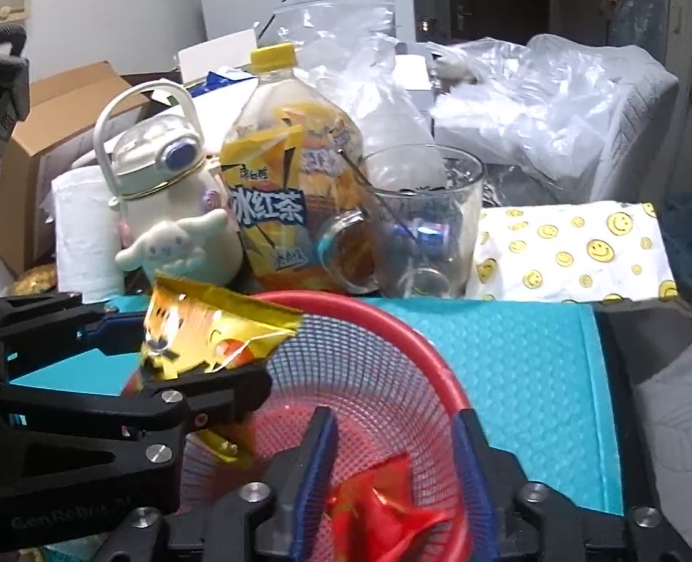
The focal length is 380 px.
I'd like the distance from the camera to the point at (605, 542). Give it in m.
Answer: 0.050 metres.
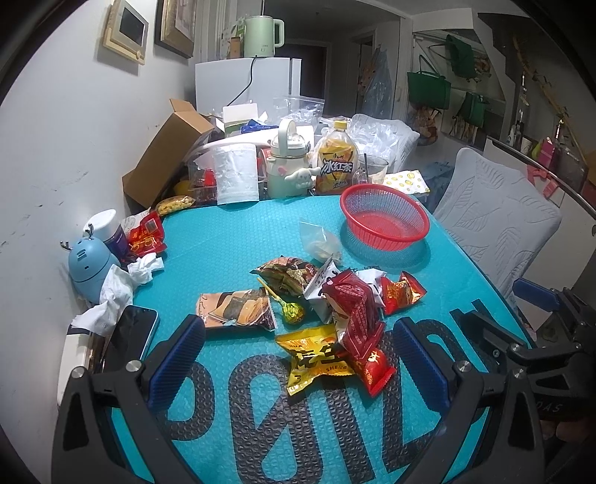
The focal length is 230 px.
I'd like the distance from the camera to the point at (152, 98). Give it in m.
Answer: 0.517 metres.
